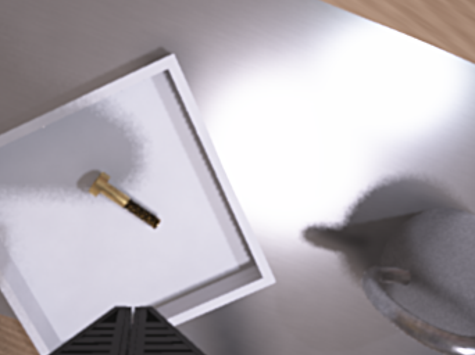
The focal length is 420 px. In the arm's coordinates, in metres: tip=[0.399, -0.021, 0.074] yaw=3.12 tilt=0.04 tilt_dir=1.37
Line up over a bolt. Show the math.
Bolt: at (122, 200)
Where the gripper would land: (146, 219)
Error right in the picture ~ -0.013 m
Error up in the picture ~ 0.013 m
Picture right, in the arm's axes = (cos(yaw), sin(yaw)) = (cos(3.12), sin(3.12)) = (-1.000, 0.022)
Picture up, in the arm's axes = (-sin(yaw), cos(yaw)) = (-0.022, -1.000)
Move = error right * picture right + error up * picture up = -0.013 * (-1.000, 0.022) + 0.013 * (-0.022, -1.000) = (0.013, -0.013) m
New position = tip + move = (0.399, -0.021) + (0.013, -0.013) = (0.412, -0.034) m
Length of the move = sqrt(0.013**2 + (-0.013)**2) = 0.018 m
Lined up already (within 0.02 m)? 0.018 < 0.02, so yes
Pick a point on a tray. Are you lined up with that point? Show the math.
Tray: at (97, 240)
Where the gripper would land: (146, 219)
Error right in the picture ~ -0.031 m
Error up in the picture ~ -0.018 m
Picture right, in the arm's axes = (cos(yaw), sin(yaw)) = (cos(3.12), sin(3.12)) = (-1.000, 0.022)
Picture up, in the arm's axes = (-sin(yaw), cos(yaw)) = (-0.022, -1.000)
Move = error right * picture right + error up * picture up = -0.031 * (-1.000, 0.022) + (-0.018) * (-0.022, -1.000) = (0.031, 0.017) m
New position = tip + move = (0.399, -0.021) + (0.031, 0.017) = (0.430, -0.004) m
Length of the move = sqrt(0.031**2 + 0.017**2) = 0.035 m
Lined up (within 0.02 m)? 0.035 >= 0.02, so no
